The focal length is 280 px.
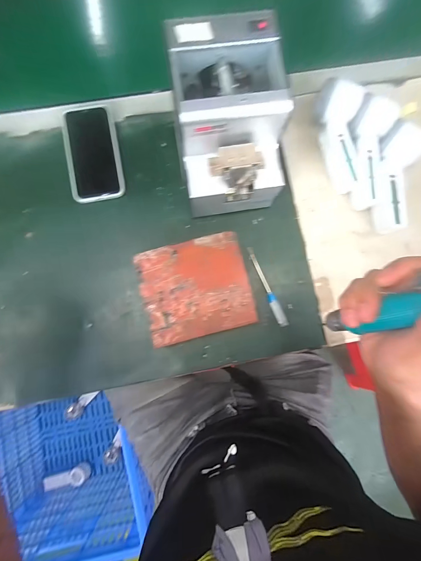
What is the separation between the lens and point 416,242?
430 mm

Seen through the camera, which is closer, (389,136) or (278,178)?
(278,178)

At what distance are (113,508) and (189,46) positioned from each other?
3.620ft

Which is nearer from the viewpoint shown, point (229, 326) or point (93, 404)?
point (229, 326)

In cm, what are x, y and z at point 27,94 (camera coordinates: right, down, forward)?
(-44.4, -45.1, 67.0)

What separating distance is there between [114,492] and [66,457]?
272mm

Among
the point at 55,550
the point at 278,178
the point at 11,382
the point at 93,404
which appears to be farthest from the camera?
the point at 93,404

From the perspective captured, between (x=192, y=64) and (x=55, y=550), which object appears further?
(x=55, y=550)

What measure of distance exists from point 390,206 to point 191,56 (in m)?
0.330

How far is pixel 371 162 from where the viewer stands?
408 mm

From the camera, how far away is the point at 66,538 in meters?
0.735

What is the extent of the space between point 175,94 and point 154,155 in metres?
0.140

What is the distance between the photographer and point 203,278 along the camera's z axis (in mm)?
373

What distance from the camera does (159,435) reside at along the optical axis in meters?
0.519

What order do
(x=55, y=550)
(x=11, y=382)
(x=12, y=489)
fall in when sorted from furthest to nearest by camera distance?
1. (x=12, y=489)
2. (x=55, y=550)
3. (x=11, y=382)

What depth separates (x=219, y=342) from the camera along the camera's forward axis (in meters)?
0.403

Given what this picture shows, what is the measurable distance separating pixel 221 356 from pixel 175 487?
0.638 feet

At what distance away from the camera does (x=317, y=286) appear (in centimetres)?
41.7

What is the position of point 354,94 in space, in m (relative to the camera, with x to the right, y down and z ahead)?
(0.211, -0.272, 0.405)

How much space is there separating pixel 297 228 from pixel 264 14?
25.9cm

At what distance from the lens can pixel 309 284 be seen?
418 mm

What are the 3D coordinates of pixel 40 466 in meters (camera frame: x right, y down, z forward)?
(-0.620, 0.679, 1.008)

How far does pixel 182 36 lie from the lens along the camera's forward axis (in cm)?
29.4
